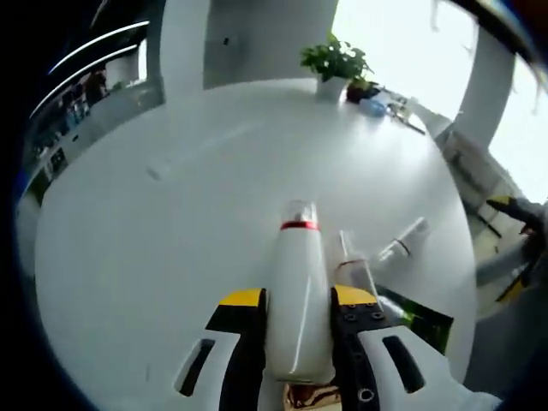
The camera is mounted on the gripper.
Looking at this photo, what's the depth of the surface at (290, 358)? About 7.3 cm.
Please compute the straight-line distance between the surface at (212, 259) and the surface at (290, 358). About 13.4 cm.
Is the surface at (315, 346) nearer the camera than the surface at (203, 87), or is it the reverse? The surface at (315, 346).
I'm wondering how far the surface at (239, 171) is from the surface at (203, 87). About 310.4 cm.
